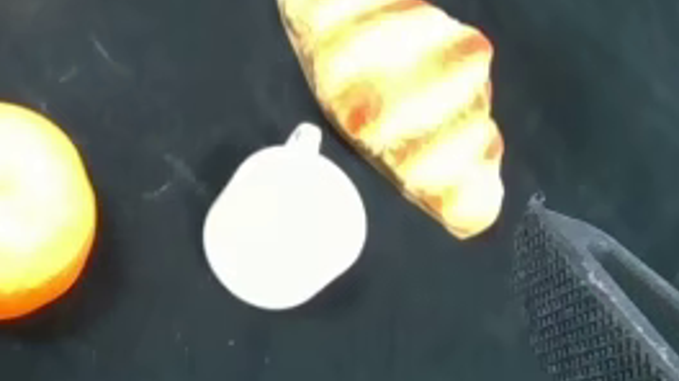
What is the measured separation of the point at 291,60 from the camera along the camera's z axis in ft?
1.329

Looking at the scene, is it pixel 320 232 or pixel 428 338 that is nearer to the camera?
pixel 320 232

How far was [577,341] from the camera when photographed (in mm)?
113

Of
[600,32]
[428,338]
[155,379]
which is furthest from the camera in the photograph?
[600,32]

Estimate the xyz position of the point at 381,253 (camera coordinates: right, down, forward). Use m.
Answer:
(0.017, 0.028, 0.373)

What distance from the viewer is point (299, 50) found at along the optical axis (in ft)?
1.295

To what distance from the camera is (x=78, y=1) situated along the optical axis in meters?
0.365

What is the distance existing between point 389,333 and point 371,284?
0.022m

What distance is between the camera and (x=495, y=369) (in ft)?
1.215

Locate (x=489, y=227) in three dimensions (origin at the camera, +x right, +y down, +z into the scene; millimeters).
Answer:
(66, 18, 407)

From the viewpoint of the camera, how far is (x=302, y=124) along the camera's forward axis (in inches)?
13.87

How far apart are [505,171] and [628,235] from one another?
69mm

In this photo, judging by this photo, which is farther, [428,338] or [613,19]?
[613,19]

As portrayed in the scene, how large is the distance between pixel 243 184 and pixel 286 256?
32 millimetres

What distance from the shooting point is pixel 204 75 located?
37.7 centimetres

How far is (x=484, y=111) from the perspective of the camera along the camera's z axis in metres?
0.391

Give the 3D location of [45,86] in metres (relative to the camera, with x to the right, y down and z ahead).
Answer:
(-0.122, -0.044, 0.335)

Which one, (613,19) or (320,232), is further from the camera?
(613,19)

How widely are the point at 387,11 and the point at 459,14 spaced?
101 millimetres

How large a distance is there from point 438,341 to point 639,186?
6.26 inches

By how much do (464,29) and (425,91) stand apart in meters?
0.035

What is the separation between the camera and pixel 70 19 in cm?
35.8

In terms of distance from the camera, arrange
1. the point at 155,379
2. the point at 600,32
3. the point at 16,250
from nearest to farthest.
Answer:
the point at 16,250 → the point at 155,379 → the point at 600,32
